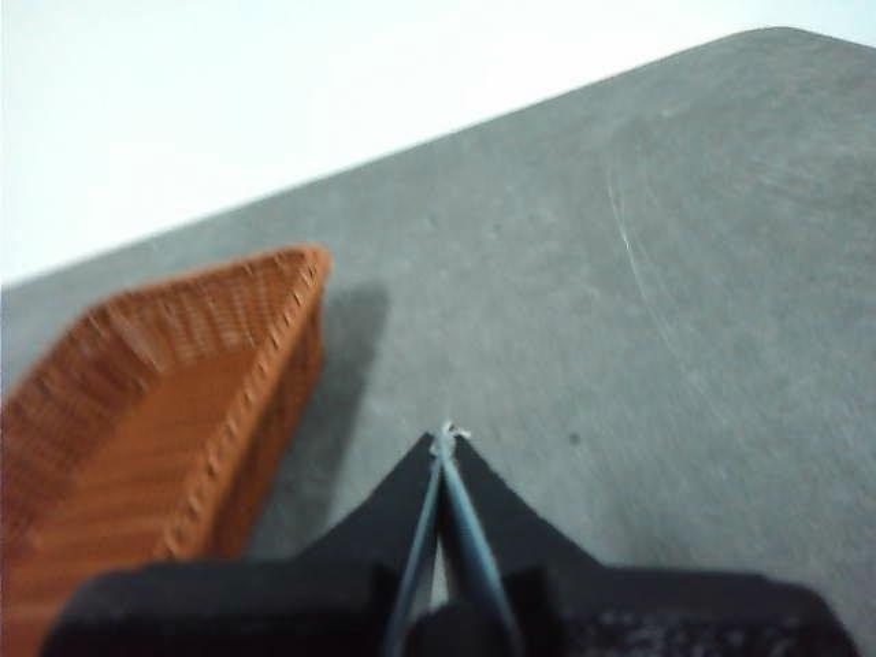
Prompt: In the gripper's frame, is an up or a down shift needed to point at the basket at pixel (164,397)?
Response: Down.

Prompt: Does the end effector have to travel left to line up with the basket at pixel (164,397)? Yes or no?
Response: Yes.

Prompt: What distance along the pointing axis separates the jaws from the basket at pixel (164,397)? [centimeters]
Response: Approximately 25.6 cm.

